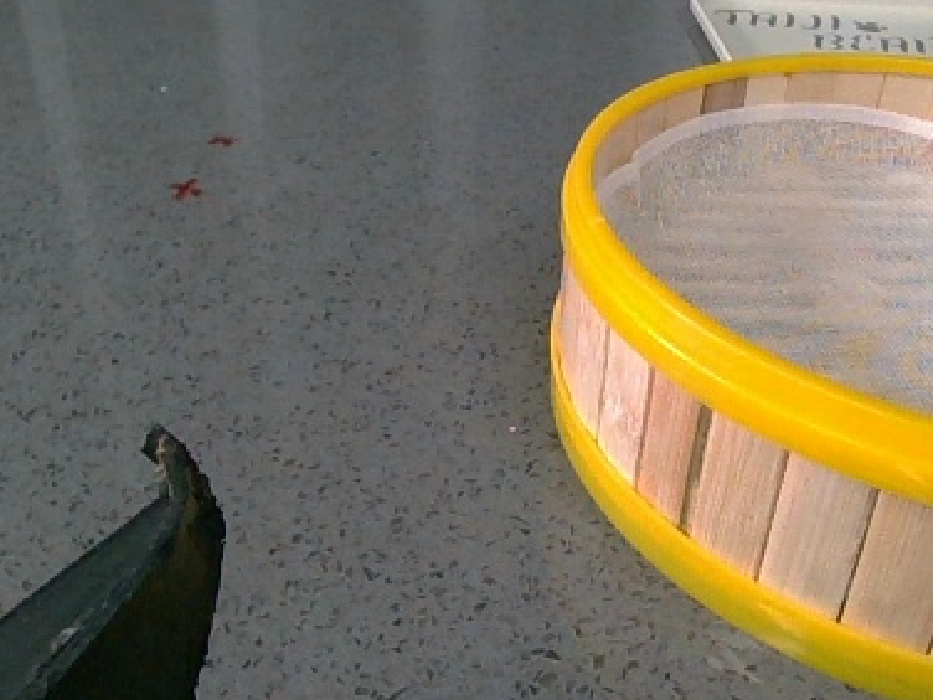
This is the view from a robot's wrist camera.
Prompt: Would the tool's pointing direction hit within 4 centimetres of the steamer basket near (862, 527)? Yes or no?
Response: No

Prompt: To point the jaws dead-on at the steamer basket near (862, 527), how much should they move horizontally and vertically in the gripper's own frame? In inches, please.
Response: It's 2.1 inches right and 2.6 inches down.

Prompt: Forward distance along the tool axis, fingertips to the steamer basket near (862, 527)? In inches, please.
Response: The steamer basket near (862, 527): 2.5 inches.

